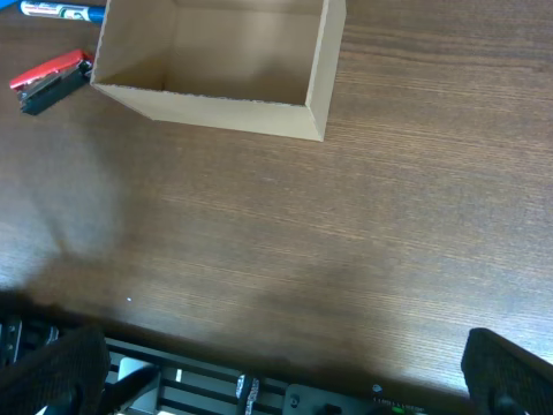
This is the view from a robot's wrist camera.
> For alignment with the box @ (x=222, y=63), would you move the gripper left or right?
Left, no doubt.
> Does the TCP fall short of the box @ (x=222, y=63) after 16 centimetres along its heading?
Yep
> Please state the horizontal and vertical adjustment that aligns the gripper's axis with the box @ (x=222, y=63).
It's 7.2 centimetres to the left and 4.4 centimetres up.
